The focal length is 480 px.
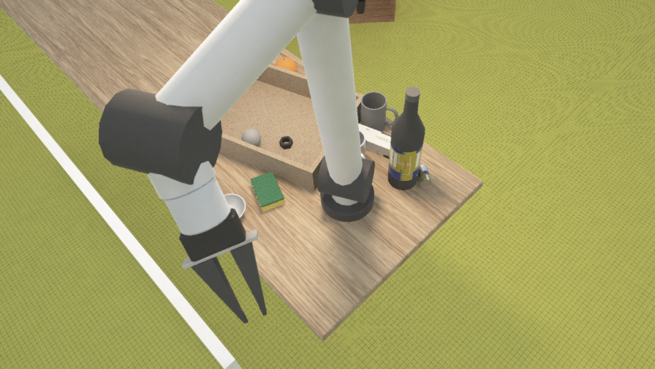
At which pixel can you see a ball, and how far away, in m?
[251, 137], 1.279 m

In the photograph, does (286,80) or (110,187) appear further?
(110,187)

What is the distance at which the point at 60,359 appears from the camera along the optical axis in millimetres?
1891

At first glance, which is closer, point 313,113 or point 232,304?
point 232,304

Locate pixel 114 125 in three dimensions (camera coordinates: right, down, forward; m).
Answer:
(-0.252, -0.070, 0.564)

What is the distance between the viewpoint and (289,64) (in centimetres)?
143.0

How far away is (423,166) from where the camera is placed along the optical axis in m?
1.22

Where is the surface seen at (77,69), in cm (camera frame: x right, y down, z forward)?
(-81.8, -37.5, 156.3)

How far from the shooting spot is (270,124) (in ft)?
4.49

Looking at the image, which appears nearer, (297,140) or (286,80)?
(297,140)

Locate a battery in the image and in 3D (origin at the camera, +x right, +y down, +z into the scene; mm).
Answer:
(424, 175), at (245, -23, 1205)

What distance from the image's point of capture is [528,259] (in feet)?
6.68

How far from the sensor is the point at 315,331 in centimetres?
102.0

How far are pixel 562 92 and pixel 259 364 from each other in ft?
6.88

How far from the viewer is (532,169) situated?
2.31 meters

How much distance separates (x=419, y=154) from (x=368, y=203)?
0.560 feet

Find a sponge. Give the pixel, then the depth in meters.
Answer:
[267,191], 1.199 meters

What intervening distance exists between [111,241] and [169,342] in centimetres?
59.7

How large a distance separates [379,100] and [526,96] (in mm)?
1626

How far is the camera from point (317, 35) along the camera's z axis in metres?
0.66

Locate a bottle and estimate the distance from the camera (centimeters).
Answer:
[406, 143], 106.8 centimeters
